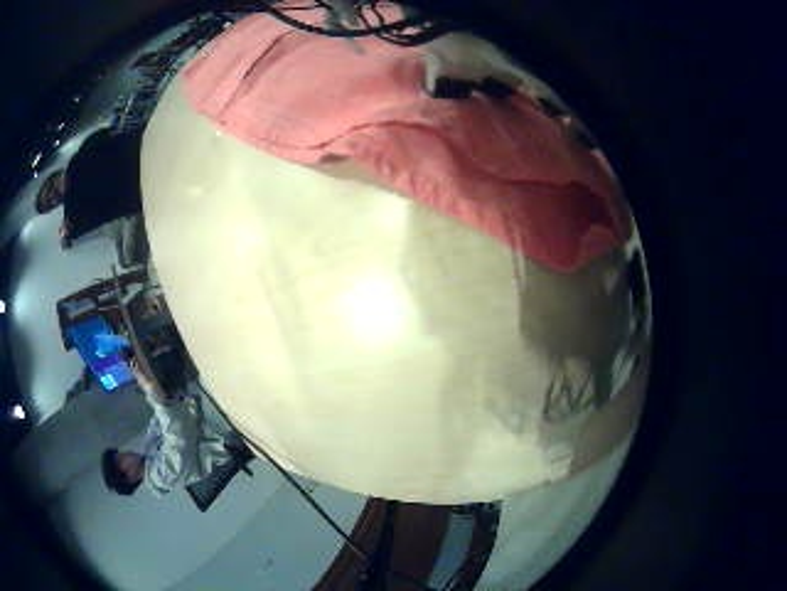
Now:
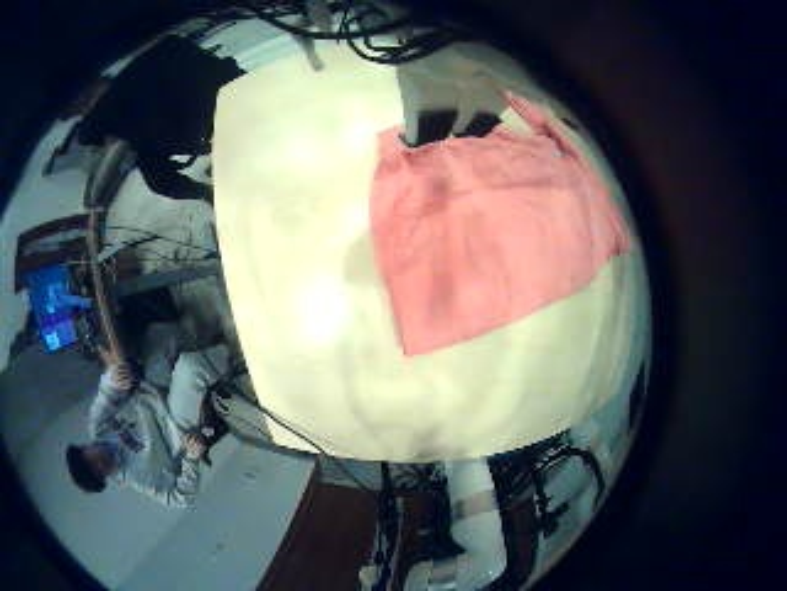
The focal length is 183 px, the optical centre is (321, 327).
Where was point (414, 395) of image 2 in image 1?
[349, 371]
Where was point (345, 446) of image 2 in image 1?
[310, 469]
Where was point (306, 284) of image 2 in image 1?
[177, 244]
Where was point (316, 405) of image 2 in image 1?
[245, 403]
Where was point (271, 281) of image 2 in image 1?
[167, 259]
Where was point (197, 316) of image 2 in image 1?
hidden
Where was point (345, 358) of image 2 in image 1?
[226, 319]
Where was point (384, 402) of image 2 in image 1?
[307, 394]
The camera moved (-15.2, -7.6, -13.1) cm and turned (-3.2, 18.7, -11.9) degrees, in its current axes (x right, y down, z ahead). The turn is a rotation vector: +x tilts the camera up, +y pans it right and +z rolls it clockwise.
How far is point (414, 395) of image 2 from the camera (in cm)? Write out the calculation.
Same point in image 1: (349, 371)
Lens distortion: too large to triangulate
Estimated depth: about 23.1 cm
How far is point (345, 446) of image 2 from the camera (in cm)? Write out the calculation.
Same point in image 1: (310, 469)
Lens distortion: too large to triangulate
Estimated depth: about 30.7 cm
